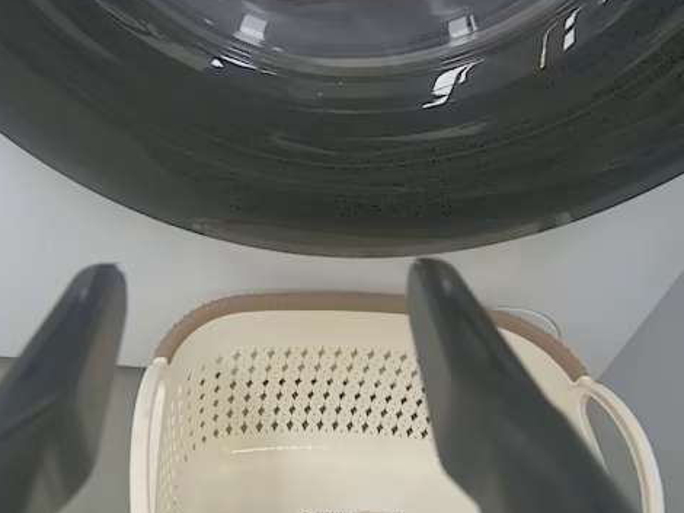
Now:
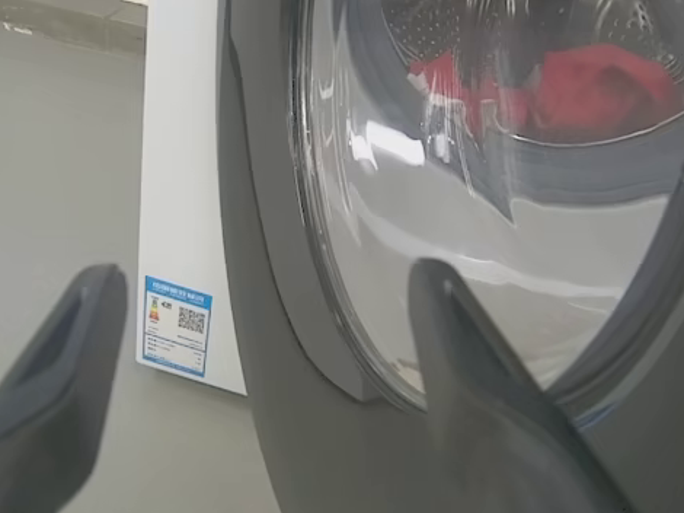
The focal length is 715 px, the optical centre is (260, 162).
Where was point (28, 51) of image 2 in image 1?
out of view
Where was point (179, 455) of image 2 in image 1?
out of view
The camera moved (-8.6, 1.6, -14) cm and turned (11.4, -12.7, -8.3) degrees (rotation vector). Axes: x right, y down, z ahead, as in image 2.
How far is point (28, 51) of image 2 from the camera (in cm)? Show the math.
Match in image 1: out of view, so can't triangulate
Estimated depth ≈ 128.5 cm
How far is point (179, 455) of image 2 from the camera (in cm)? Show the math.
Match in image 1: out of view, so can't triangulate
Estimated depth ≈ 64.4 cm
